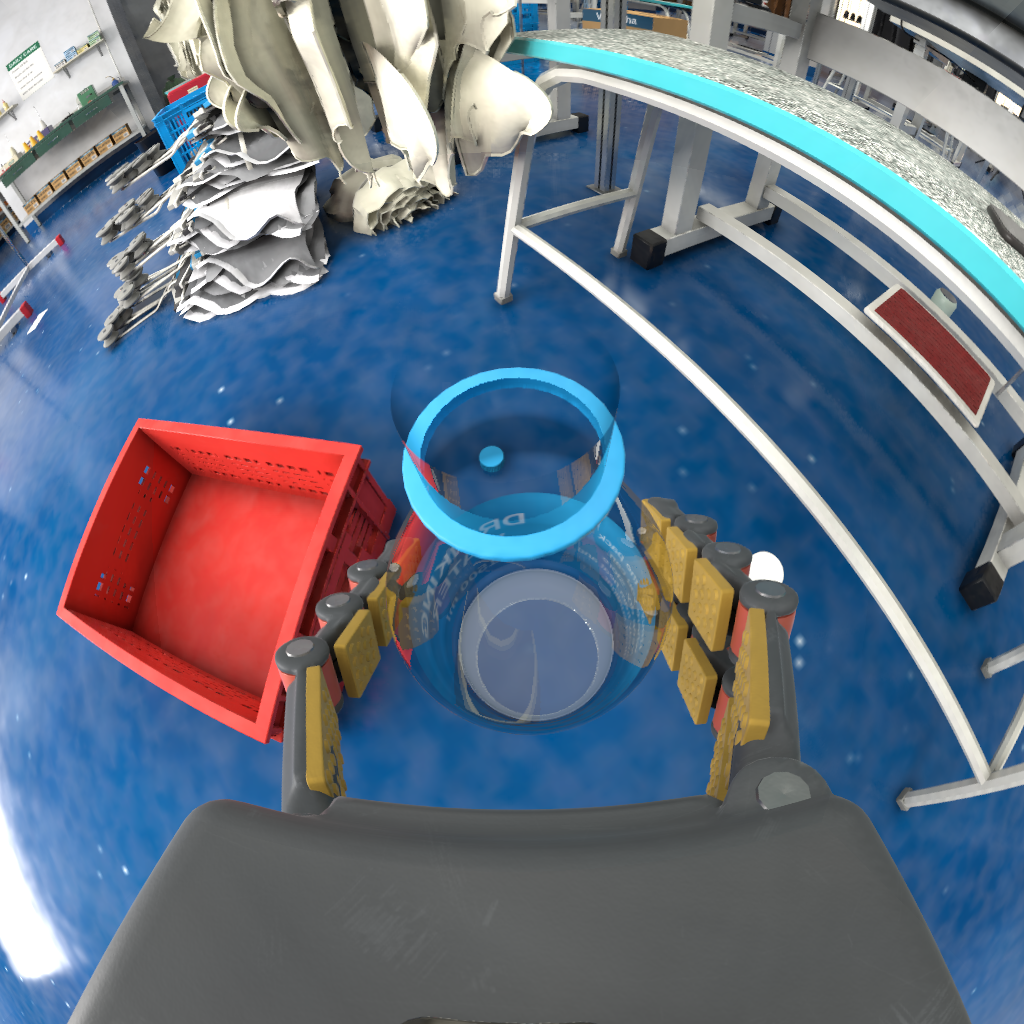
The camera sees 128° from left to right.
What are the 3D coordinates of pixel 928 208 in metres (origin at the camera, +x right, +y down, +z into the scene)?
(0.250, -0.182, 0.148)

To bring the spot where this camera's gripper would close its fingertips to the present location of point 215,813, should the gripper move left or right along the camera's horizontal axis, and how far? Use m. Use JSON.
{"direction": "left", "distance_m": 0.044}

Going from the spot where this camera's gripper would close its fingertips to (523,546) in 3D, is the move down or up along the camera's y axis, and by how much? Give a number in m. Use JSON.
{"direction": "up", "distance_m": 0.017}

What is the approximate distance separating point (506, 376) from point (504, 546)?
30mm

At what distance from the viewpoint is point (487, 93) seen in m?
0.37

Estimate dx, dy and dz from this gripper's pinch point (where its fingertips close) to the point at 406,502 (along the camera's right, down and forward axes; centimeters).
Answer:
(-15.2, -3.5, 45.0)

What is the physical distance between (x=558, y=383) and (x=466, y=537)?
0.03m

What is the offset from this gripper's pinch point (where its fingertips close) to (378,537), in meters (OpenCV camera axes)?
(-0.177, 0.010, 0.399)

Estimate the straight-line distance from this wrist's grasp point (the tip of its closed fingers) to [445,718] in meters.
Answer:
0.41

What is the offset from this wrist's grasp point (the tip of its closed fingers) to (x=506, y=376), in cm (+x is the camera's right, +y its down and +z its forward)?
(-0.8, -4.5, -9.4)

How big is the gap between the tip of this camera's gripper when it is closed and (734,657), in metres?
0.08

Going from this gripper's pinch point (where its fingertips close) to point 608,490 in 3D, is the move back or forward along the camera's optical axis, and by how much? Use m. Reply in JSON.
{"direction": "back", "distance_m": 0.103}

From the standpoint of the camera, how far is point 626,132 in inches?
46.02

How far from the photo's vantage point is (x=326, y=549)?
17.52 inches

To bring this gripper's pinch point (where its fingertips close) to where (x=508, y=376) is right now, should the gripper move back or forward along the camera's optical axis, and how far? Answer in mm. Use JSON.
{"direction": "back", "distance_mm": 94}

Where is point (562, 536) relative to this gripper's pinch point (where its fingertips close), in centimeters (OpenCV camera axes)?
(0.0, -1.9, -10.6)

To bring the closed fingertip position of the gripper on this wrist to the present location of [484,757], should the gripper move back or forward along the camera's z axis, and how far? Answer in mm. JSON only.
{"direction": "forward", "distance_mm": 310}

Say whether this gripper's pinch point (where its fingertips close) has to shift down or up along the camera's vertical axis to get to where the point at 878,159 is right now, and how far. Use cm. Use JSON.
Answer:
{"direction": "up", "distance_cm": 24.7}

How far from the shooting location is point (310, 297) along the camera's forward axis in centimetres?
83.4

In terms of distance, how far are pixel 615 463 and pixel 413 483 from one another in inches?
1.18
